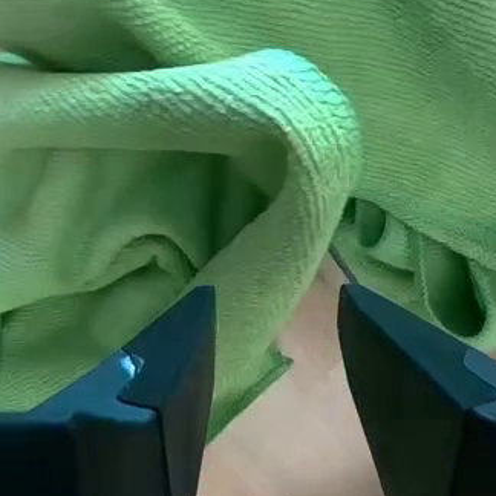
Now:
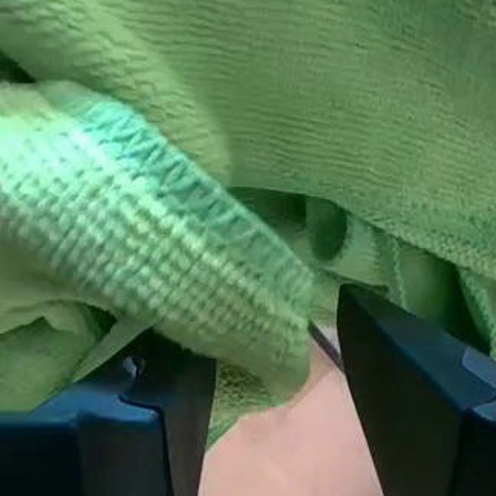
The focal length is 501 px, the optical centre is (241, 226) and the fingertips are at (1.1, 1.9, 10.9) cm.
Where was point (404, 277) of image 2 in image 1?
[426, 264]
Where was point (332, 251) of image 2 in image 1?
[373, 241]
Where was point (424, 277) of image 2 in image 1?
[441, 265]
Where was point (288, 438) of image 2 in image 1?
[328, 391]
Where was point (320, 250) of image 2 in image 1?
[364, 239]
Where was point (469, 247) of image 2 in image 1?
[475, 243]
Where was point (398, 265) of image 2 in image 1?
[422, 254]
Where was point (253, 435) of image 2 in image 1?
[299, 384]
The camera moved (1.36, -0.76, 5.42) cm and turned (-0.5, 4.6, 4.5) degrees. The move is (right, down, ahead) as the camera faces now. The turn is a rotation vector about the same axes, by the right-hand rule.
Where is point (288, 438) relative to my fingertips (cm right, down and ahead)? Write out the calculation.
Same point in image 1: (328, 391)
Lens distortion: small
Without the rotation = (328, 391) rotated by (0.5, -4.6, -4.5) degrees = (299, 379)
Parallax in y = 379 - 438 = -59 px
Pixels from centre = 379 - 226 = 153 px
Depth = (focal length · move down - pixels from centre · move ahead) / parallax = (501 · (-0.76) - 153 · 5.42) / (-59) = (-380.76 - 829.26) / (-59) = -1210.02 / (-59) = 20.5 cm
Right of the camera = (x - centre x) · depth / focal length = (288 - 241) · 20.5 / 501 = 1.9 cm
Down from the camera = (y - centre y) · depth / focal length = (438 - 226) · 20.5 / 501 = 8.7 cm
Offset = (right, down, depth) - fingertips = (1.9, 8.7, 20.5) - (1.1, 1.9, 10.9) = (0.8, 6.8, 9.6) cm
Would the fingertips close on that exact spot? no
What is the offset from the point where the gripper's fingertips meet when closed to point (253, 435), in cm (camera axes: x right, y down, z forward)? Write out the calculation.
Same point in image 1: (299, 384)
Lens distortion: small
Without the rotation = (299, 384) rotated by (0.5, -4.6, -4.5) degrees = (270, 375)
Parallax in y = 375 - 435 = -60 px
Pixels from centre = 375 - 226 = 149 px
Depth = (focal length · move down - pixels from centre · move ahead) / parallax = (501 · (-0.76) - 149 · 5.42) / (-60) = (-380.76 - 807.58) / (-60) = -1188.34 / (-60) = 19.8 cm
Right of the camera = (x - centre x) · depth / focal length = (253 - 241) · 19.8 / 501 = 0.5 cm
Down from the camera = (y - centre y) · depth / focal length = (435 - 226) · 19.8 / 501 = 8.3 cm
Offset = (right, down, depth) - fingertips = (0.5, 8.3, 19.8) - (1.1, 1.9, 10.9) = (-0.6, 6.4, 8.9) cm
Would the fingertips close on that exact spot? no
